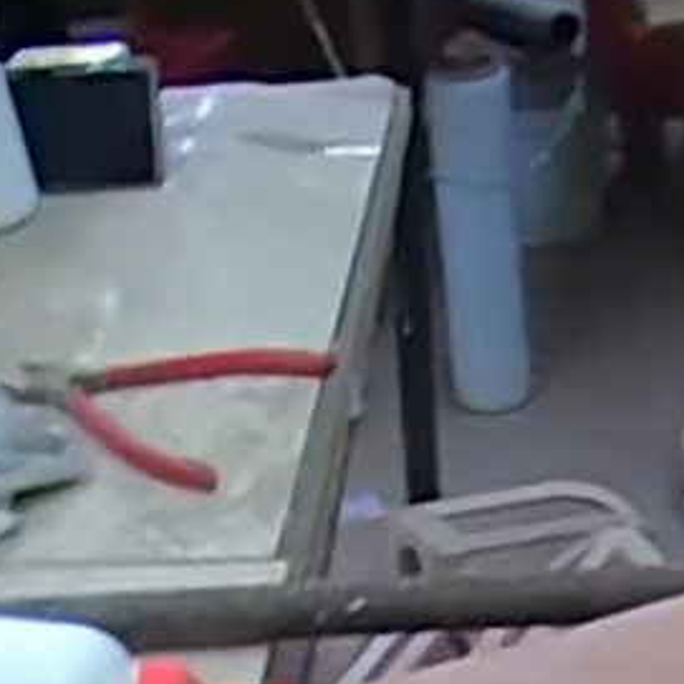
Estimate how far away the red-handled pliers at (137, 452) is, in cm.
73.2
